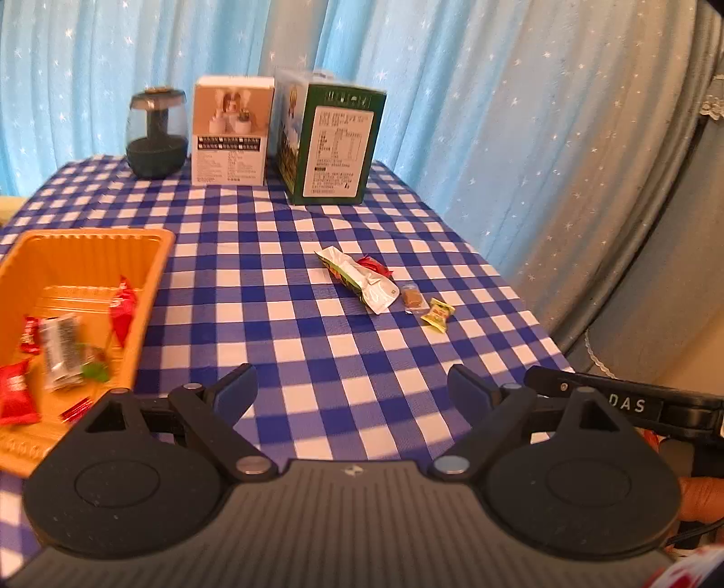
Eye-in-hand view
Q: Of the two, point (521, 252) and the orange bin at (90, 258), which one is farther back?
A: point (521, 252)
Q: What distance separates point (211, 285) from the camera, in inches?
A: 14.2 inches
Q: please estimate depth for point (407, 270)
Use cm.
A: 46.1 centimeters
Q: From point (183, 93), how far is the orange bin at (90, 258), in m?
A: 0.368 meters
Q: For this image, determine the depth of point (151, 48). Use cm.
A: 56.6 centimeters
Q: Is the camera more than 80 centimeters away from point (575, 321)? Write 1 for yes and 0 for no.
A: 1
